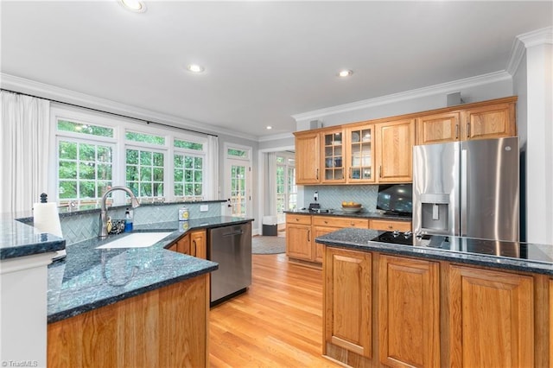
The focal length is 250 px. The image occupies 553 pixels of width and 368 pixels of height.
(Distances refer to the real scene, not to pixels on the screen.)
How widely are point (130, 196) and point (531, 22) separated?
362cm

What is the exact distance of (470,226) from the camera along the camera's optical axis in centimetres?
267

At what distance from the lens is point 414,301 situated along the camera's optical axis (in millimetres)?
1570

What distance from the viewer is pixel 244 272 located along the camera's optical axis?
3.12 metres

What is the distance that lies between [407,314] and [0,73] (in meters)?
4.87

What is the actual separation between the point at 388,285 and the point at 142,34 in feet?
9.37

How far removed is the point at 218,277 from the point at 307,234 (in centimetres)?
185

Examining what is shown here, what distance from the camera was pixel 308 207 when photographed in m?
4.73

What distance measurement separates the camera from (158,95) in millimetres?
3840

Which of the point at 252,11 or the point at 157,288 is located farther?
the point at 252,11

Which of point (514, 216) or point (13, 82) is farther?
point (13, 82)

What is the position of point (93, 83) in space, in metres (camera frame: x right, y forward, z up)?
(-2.43, 3.38, 1.34)

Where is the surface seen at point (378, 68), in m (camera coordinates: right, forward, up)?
(1.19, 2.96, 1.34)

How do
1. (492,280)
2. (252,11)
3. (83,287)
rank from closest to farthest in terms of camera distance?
1. (83,287)
2. (492,280)
3. (252,11)

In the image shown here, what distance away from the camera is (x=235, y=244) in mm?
2990

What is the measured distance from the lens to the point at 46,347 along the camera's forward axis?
0.76 metres

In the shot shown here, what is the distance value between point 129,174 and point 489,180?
16.6ft

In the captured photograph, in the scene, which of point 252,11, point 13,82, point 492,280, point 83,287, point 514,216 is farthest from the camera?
point 13,82

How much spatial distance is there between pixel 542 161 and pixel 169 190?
5.23 meters

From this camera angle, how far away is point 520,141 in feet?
8.79

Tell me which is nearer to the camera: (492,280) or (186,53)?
(492,280)

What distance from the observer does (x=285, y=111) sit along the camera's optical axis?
15.1ft

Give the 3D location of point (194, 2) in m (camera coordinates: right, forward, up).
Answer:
(-0.61, 1.90, 1.36)
